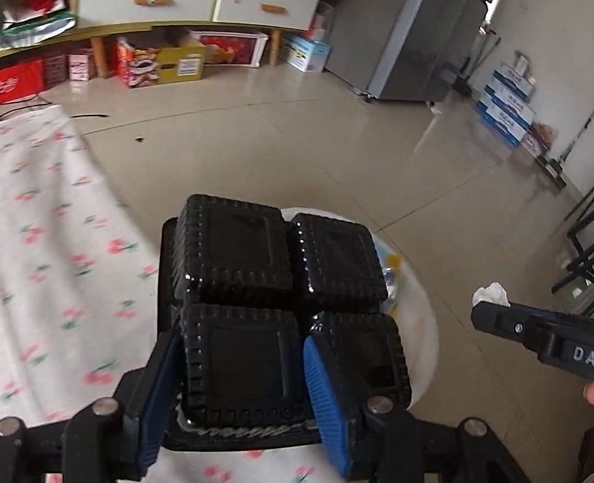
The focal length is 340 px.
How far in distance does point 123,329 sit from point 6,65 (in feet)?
3.522

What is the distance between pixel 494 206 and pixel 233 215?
1.427m

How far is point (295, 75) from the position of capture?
137.3 centimetres

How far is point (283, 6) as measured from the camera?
3.621ft

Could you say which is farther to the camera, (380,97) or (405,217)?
(380,97)

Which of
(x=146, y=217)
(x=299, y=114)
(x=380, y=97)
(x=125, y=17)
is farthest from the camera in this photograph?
(x=380, y=97)

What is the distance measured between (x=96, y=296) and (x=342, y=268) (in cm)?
13.9

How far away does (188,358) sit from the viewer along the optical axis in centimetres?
9.9

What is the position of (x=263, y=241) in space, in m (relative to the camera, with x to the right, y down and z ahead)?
(-0.014, 0.000, 0.142)

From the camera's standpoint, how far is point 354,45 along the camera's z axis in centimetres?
133.9

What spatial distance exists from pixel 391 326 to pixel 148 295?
138mm

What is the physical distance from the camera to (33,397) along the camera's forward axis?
4.57 inches

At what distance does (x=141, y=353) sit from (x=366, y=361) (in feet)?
0.383

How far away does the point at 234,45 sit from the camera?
1.169 m

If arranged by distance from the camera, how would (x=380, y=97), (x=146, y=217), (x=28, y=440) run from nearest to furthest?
(x=28, y=440) < (x=146, y=217) < (x=380, y=97)

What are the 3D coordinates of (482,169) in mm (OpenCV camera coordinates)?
(951, -363, 1490)

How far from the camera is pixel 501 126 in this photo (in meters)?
2.341

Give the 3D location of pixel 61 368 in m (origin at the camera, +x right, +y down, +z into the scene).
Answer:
(-0.119, 0.065, 0.133)

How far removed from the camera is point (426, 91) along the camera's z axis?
1651 mm

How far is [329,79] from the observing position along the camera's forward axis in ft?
4.868

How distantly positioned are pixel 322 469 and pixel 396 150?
1193 millimetres

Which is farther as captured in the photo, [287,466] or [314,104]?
[314,104]

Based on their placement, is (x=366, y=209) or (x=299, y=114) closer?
(x=366, y=209)
